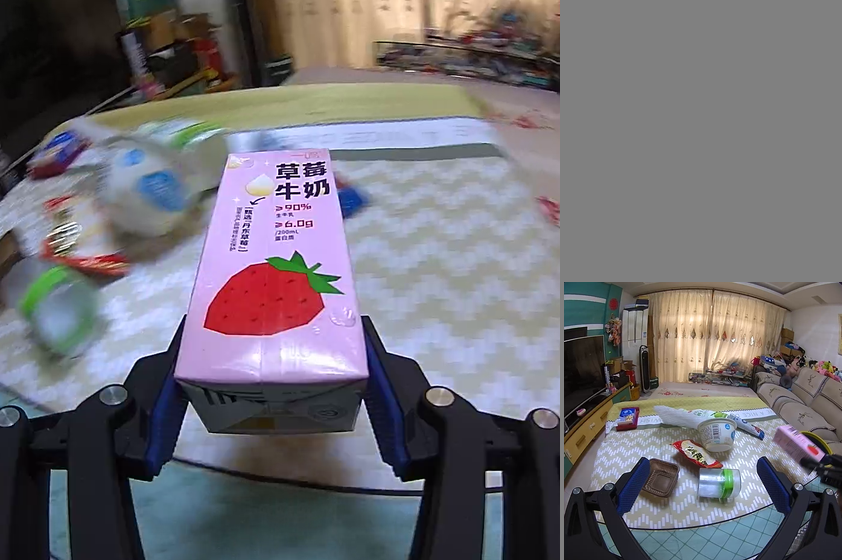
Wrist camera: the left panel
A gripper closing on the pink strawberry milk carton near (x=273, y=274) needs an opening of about 1.9 inches.
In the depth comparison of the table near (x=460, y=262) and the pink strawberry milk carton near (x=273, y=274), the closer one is the pink strawberry milk carton.
